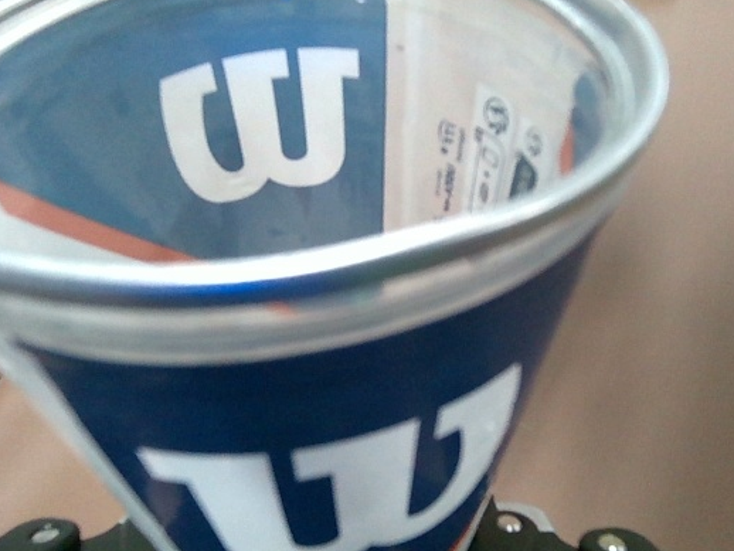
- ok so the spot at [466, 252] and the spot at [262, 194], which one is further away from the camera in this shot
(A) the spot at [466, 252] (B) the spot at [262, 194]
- B
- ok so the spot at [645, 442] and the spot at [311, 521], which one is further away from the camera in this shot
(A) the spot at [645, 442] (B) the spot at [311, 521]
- A
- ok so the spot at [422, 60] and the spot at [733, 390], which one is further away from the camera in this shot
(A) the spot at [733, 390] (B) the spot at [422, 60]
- A
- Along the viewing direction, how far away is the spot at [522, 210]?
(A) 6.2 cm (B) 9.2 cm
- A
